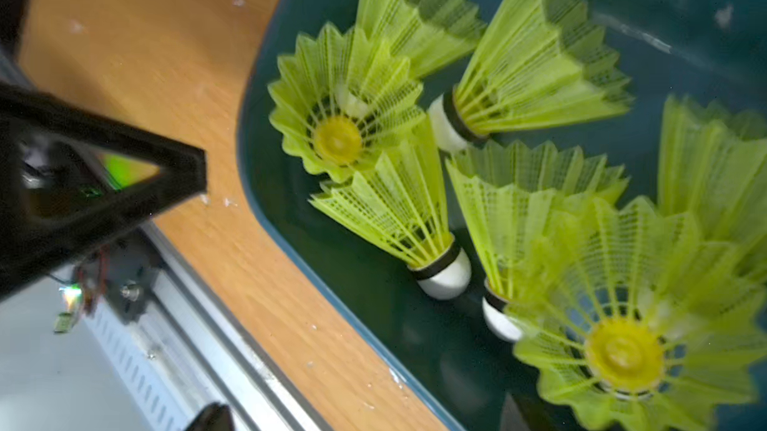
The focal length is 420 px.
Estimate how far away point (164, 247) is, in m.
0.341
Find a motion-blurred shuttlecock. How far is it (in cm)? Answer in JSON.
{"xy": [643, 340], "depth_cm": 15.1}
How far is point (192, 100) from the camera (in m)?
0.323
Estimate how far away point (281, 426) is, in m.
0.272
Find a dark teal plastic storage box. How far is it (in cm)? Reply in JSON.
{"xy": [759, 21], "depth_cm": 12.8}
